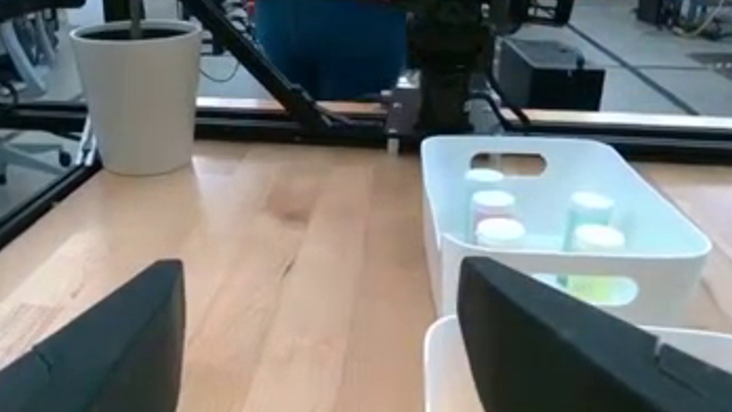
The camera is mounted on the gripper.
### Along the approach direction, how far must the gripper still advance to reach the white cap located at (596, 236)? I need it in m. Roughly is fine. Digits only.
0.30

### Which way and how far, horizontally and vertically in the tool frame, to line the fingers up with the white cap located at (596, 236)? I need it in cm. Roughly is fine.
right by 20, down by 13

